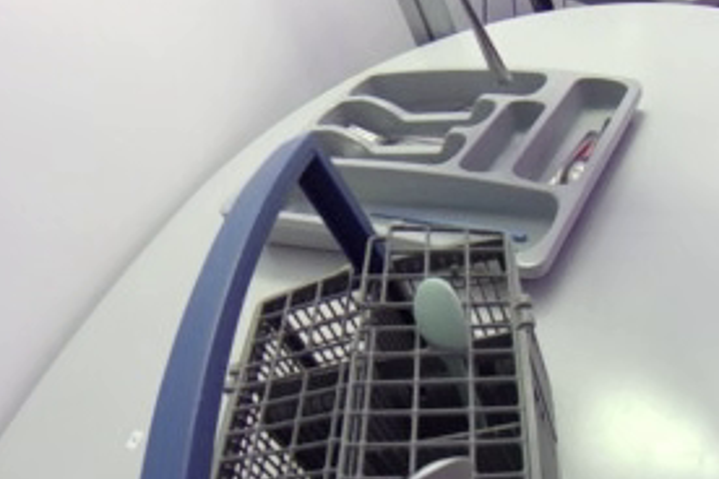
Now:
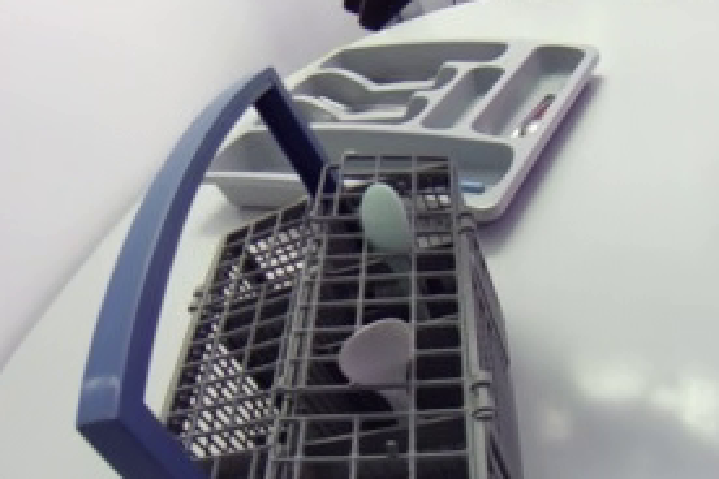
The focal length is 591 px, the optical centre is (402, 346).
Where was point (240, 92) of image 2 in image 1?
[284, 170]
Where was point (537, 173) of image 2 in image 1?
[582, 223]
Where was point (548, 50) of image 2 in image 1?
[588, 83]
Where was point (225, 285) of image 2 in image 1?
[263, 364]
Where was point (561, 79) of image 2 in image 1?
[603, 115]
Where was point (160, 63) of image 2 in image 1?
[187, 84]
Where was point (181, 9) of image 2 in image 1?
[207, 27]
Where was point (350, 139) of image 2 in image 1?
[386, 181]
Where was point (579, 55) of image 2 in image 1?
[621, 90]
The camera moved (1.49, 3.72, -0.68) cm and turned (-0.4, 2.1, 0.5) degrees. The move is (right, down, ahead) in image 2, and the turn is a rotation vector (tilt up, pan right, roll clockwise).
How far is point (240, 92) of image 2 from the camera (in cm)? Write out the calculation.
Same point in image 1: (284, 170)
Lens distortion: too large to triangulate
Depth by eye ≈ 22.6 cm
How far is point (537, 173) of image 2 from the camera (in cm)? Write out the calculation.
Same point in image 1: (582, 223)
Lens distortion: too large to triangulate
Depth by eye ≈ 47.8 cm
